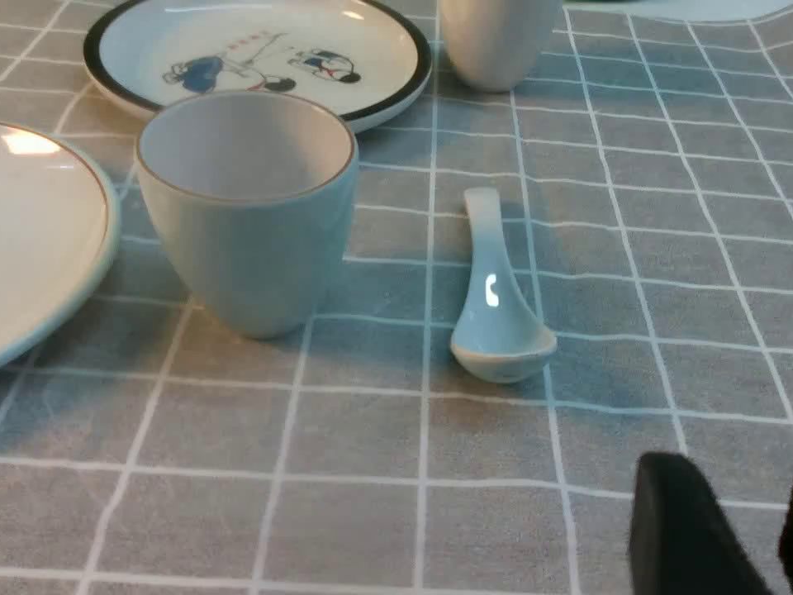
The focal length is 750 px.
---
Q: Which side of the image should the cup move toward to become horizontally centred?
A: Right.
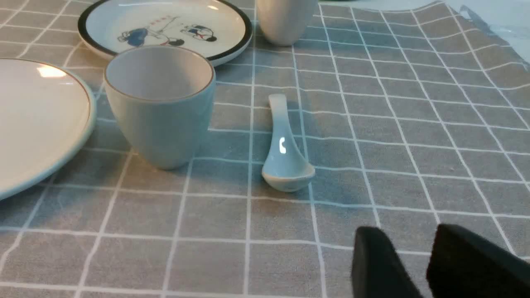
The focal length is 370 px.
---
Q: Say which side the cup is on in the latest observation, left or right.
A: Left.
